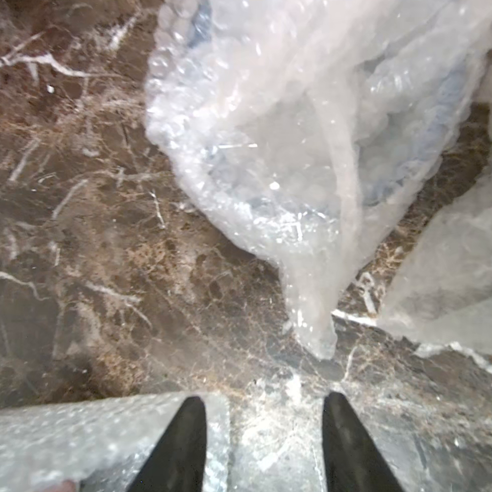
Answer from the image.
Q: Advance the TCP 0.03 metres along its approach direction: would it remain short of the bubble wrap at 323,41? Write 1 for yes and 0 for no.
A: 1
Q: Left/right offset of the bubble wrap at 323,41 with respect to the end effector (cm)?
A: Right by 2 centimetres.
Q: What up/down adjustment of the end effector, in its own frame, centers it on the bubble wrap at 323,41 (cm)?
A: Up by 9 centimetres.
